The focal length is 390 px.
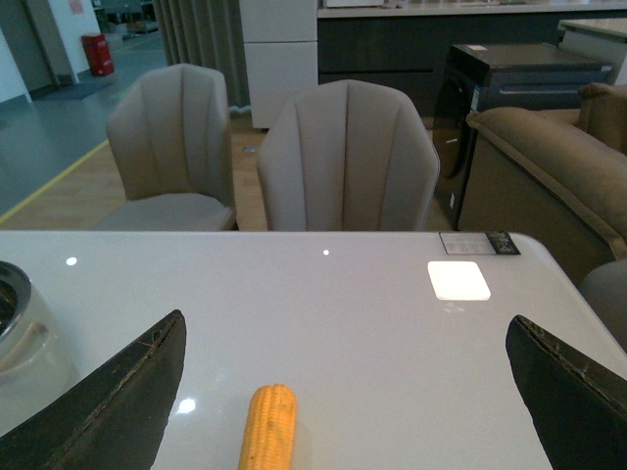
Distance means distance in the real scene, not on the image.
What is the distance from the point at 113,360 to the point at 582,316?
2.270 ft

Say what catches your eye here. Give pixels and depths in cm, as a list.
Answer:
- corn (268, 428): 37.1 cm

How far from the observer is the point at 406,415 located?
17.59 inches

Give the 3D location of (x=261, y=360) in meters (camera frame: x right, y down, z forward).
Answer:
(-0.070, 0.160, 0.514)

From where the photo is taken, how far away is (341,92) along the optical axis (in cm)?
99.4

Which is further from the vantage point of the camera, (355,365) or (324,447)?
(355,365)

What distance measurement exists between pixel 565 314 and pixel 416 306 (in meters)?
0.23

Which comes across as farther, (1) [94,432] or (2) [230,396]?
(2) [230,396]

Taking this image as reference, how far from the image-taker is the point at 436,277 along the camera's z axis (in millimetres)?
673

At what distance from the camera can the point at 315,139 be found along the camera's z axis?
3.282 feet

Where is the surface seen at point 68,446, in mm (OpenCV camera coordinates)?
(-38, 32, 60)

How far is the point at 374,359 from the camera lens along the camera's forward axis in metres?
0.52

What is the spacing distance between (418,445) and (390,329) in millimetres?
178

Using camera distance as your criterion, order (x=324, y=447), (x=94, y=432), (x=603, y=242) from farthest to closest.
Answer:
(x=603, y=242), (x=324, y=447), (x=94, y=432)

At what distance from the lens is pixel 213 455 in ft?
1.28

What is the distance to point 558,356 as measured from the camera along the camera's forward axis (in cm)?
8.2

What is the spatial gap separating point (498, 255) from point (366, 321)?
0.32m

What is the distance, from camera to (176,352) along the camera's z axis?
0.09m
